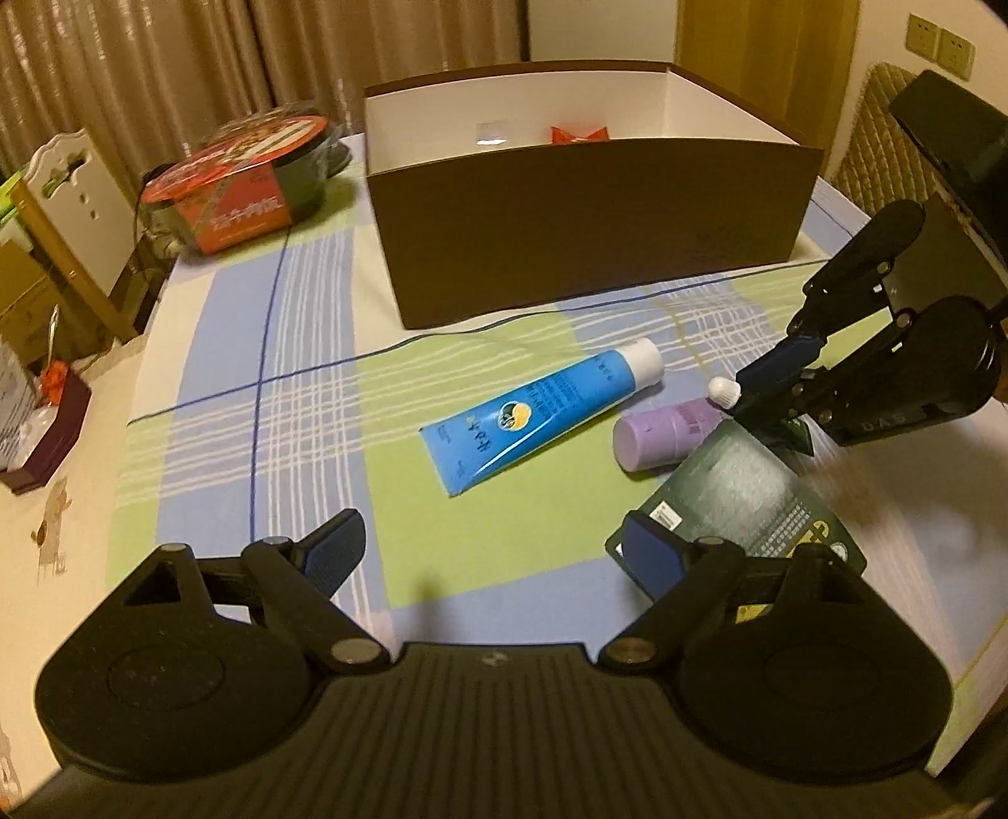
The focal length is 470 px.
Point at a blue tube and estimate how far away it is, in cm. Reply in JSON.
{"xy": [484, 439], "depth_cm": 24.7}
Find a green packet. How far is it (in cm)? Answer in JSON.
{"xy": [733, 490], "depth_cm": 19.3}
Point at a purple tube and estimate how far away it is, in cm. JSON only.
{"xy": [663, 436], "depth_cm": 21.8}
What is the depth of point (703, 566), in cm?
8.6
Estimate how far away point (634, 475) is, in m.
0.235
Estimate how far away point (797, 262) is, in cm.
34.4
